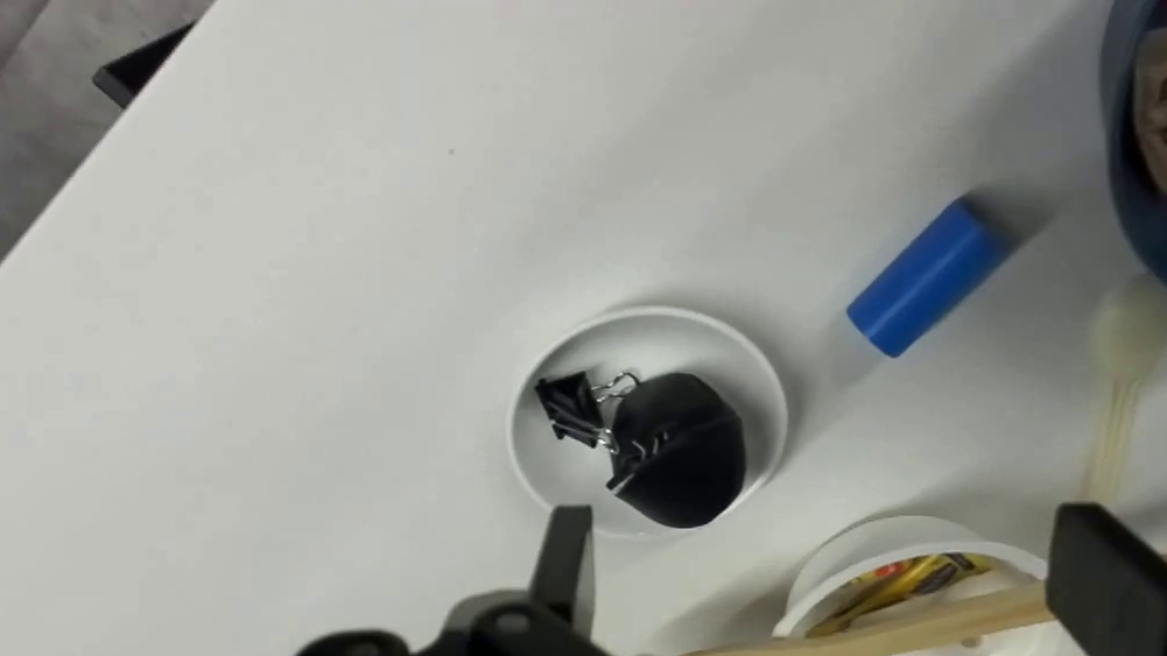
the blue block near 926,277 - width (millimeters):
29
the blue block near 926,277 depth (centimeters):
32.6
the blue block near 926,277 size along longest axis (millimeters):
59
